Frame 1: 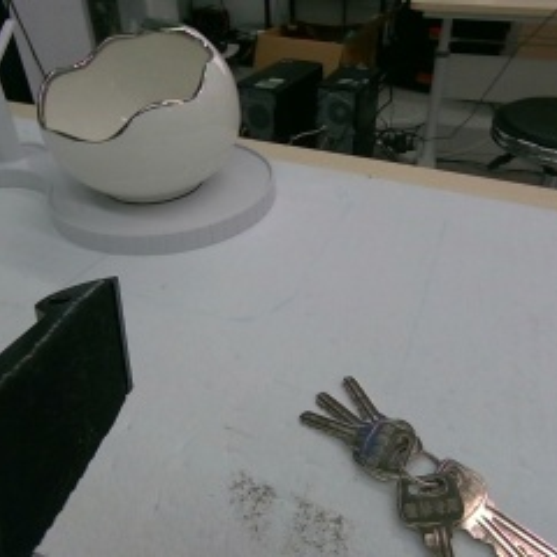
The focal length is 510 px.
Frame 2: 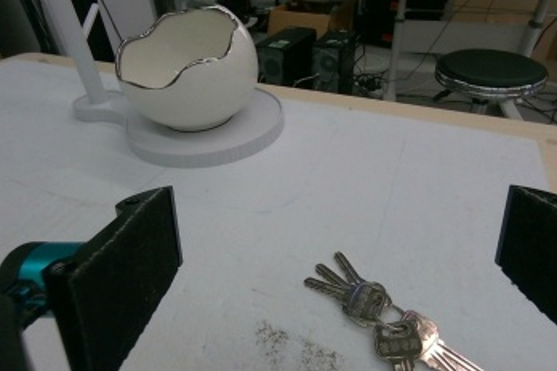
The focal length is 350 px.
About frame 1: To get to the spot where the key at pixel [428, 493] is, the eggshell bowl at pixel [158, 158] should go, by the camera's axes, 138 millimeters to the right, 157 millimeters down and 118 millimeters back.
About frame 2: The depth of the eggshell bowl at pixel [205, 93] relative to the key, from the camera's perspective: farther.
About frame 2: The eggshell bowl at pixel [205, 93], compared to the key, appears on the left side in the image.
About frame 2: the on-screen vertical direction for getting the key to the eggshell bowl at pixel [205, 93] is up
